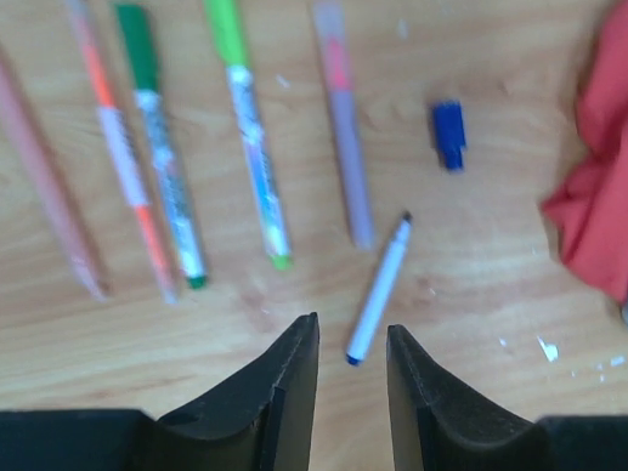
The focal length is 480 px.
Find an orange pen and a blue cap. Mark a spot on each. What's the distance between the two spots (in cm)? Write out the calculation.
Orange pen: at (111, 118), depth: about 23.2 cm
Blue cap: at (446, 113), depth: about 23.2 cm
Gap in the image plane: about 16.5 cm
Depth gap = 23.2 - 23.2 = 0.0 cm
Distance = sqrt(gap in the image plane^2 + depth gap^2) = sqrt(16.5^2 + 0.0^2) = 16.5 cm
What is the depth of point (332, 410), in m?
0.27
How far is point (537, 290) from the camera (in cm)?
26.4
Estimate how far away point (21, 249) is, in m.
0.25
